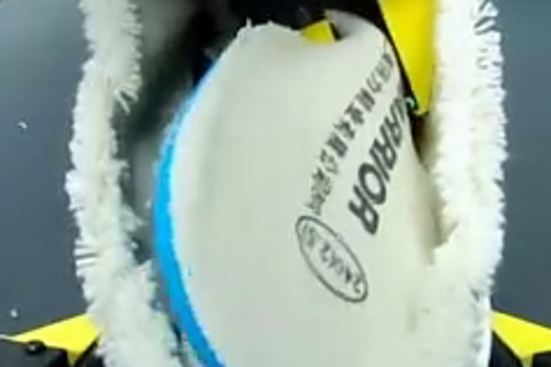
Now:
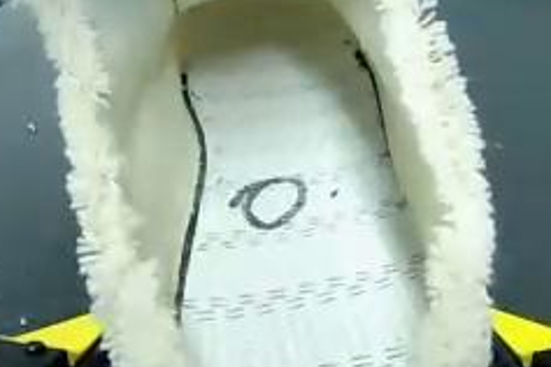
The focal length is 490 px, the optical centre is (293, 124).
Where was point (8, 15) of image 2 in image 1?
[3, 16]
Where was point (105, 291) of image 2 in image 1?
[101, 294]
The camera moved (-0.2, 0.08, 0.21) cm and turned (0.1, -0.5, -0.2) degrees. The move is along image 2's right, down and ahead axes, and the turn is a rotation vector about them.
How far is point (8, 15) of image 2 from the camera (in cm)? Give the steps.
In image 1: (3, 16)
Lens distortion: too large to triangulate
Depth by eye ≈ 43.4 cm
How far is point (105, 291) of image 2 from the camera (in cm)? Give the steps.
In image 1: (101, 294)
Lens distortion: too large to triangulate
Depth by eye ≈ 7.2 cm
